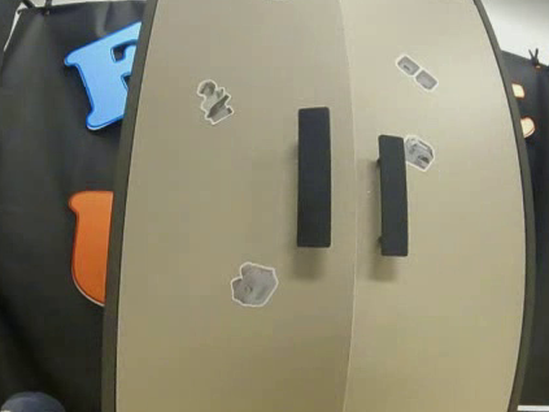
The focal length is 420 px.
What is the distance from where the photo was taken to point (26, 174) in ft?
3.01

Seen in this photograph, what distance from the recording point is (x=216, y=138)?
0.41 m

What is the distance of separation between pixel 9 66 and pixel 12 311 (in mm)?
808

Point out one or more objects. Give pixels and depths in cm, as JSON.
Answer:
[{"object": "tall beige two-door shoe cabinet", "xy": [309, 230], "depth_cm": 36.4}]

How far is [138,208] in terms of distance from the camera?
41.2 centimetres

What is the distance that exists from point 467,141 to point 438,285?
19.1 cm

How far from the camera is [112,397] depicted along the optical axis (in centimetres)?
37.0

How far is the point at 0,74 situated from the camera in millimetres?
984

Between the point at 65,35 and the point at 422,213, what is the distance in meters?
1.21

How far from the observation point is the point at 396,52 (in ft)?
1.49

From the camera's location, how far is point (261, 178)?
39.2 cm

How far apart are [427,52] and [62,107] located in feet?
3.08

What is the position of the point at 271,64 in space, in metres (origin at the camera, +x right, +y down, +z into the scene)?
(0.000, -0.171, 0.420)

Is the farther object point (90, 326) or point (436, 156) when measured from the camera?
point (90, 326)

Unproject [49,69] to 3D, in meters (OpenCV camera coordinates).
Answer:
(-0.639, -0.477, 1.035)

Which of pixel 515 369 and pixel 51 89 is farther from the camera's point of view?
pixel 51 89

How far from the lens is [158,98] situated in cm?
44.3
